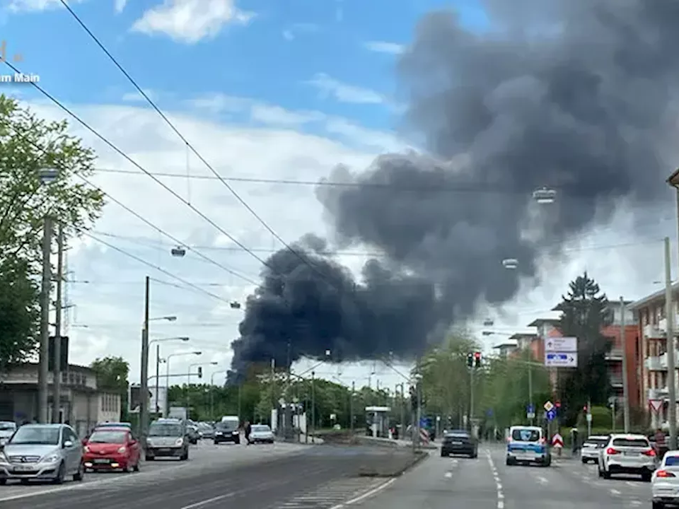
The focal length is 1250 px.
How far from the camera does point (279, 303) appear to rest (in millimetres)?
73566

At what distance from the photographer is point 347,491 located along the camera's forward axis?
32074mm

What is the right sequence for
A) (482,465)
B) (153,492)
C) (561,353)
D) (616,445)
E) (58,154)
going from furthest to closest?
(561,353) → (58,154) → (482,465) → (616,445) → (153,492)

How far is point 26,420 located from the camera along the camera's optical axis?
6908cm

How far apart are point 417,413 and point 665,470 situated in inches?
1655

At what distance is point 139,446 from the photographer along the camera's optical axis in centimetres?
4763

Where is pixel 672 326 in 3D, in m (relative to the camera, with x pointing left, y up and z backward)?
(-13.77, -3.00, -52.15)

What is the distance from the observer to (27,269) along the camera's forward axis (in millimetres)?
57517

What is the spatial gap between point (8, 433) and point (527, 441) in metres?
25.7

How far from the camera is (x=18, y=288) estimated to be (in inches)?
2103

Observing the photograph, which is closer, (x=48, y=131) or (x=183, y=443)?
(x=183, y=443)

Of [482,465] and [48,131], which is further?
[48,131]

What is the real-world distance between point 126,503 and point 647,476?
25.2 meters

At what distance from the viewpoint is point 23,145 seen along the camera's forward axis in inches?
2565

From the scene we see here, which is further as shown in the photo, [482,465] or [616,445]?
[482,465]

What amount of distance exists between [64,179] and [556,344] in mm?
32714

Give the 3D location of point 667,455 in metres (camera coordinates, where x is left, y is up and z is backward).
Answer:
(-7.45, -4.58, -28.64)

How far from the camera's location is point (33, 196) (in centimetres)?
6604

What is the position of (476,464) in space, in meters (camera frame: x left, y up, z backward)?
(-6.16, -9.47, -56.49)

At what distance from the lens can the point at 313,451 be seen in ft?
244

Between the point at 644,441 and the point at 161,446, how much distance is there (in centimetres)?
2235

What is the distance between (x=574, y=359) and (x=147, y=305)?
28486 mm

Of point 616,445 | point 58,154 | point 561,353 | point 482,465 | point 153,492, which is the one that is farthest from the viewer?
point 561,353
